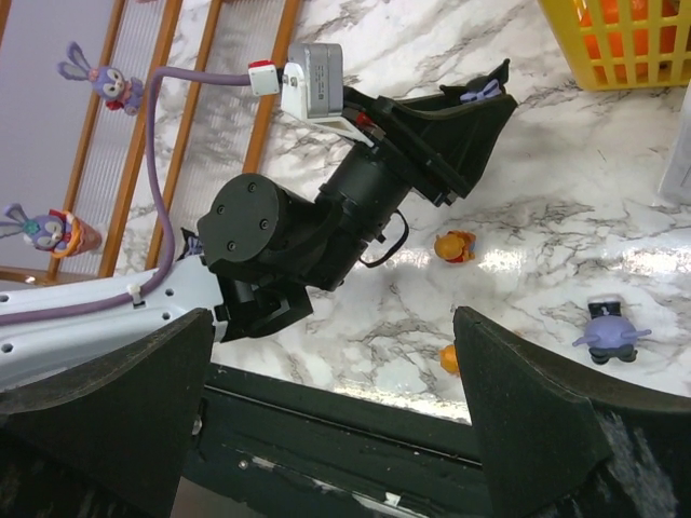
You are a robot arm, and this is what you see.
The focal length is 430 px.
1. Relative to the gripper, how far over to the left or right is the yellow basket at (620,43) in metres?
0.197 right
2. how far sideways is the purple-and-white toy at (610,335) from the tool tip
I need it in metres.
0.206 right
3. Compute the distance along the gripper's forward axis from the finger tips to the purple-and-white toy at (610,335). I need it in metres. Number only.
0.080
